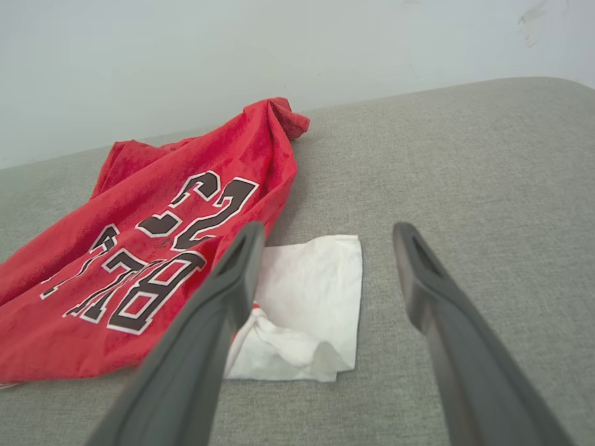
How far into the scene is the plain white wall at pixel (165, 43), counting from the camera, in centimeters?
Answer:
56.5 cm
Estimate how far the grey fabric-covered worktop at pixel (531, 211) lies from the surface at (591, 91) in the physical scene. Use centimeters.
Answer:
25.8 cm
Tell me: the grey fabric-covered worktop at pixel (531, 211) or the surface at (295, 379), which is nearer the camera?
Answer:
The surface at (295, 379)
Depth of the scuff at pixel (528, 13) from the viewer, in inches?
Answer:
19.1 in
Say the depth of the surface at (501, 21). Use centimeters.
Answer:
49.9 cm
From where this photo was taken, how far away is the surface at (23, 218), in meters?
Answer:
0.376 m
